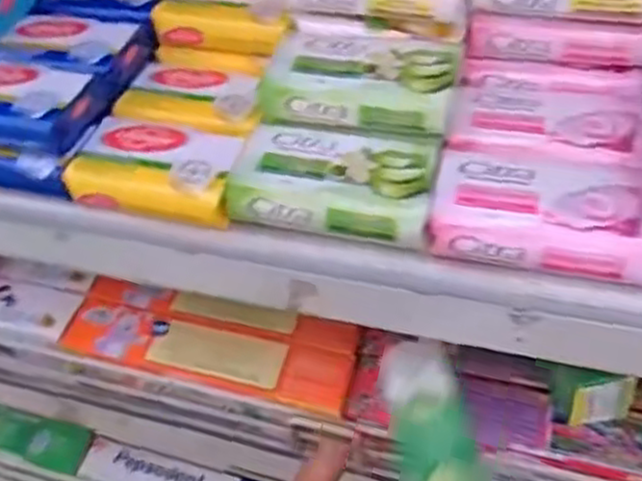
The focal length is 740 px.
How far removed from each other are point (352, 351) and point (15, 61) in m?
0.227

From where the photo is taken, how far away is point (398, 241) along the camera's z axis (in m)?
0.291

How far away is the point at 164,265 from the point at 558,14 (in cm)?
40.0

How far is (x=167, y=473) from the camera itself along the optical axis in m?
0.536

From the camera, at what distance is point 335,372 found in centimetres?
39.2

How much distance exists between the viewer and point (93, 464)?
54.5 centimetres

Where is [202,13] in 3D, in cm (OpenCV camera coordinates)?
(-6.2, -11.9, 37.1)

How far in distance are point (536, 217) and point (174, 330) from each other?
21.8 cm

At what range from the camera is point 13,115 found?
1.043 feet

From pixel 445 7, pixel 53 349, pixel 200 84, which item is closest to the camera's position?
pixel 445 7

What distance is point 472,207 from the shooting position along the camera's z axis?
0.282 meters

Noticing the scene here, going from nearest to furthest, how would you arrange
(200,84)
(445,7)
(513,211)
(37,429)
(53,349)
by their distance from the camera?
(513,211)
(445,7)
(200,84)
(53,349)
(37,429)

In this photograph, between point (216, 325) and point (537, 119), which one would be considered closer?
point (537, 119)

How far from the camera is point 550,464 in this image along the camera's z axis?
0.362 m

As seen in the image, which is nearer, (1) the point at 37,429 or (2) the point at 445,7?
(2) the point at 445,7

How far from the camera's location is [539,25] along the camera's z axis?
319 mm

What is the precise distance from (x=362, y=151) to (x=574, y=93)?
0.102 metres

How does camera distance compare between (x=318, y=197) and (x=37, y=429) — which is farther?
(x=37, y=429)

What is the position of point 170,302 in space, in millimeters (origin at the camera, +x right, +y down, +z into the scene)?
(-87, 34, 427)

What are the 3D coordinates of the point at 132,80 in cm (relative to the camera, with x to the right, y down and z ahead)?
(-9.7, -8.2, 36.3)

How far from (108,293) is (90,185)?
127 mm

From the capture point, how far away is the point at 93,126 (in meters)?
0.335

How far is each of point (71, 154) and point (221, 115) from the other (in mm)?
71
